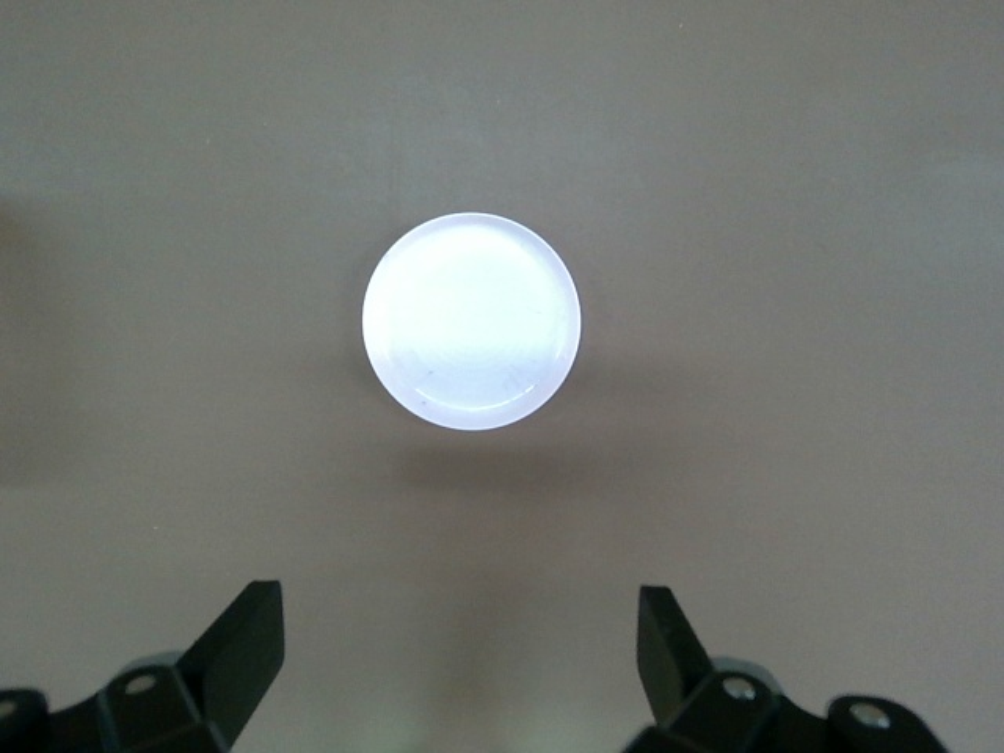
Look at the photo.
What would you say the width of the pale pink plate at <469, 319> is? Roughly is fine. Say it as you would aloud.

eighteen centimetres

How far is the pale pink plate at <469, 319> from where the picture was taken? Roughly is fine. Say it as you would aloud.

fifty-two centimetres

